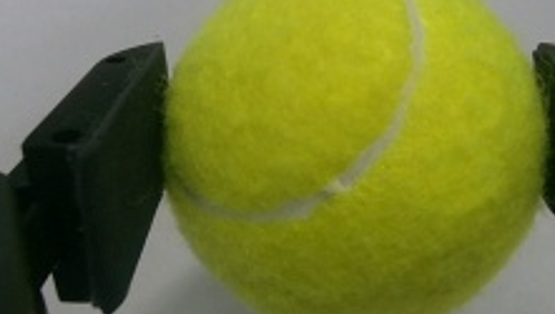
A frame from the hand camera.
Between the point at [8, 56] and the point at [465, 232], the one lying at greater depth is the point at [8, 56].
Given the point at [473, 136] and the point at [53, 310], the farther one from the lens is the point at [53, 310].
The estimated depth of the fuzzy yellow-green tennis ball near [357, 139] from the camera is 7.9 centimeters.
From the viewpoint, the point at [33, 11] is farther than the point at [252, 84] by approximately 10.9 centimeters.
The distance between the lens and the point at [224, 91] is 8.9 centimeters.
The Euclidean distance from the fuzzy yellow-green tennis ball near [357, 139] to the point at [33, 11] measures 15.9 centimeters.
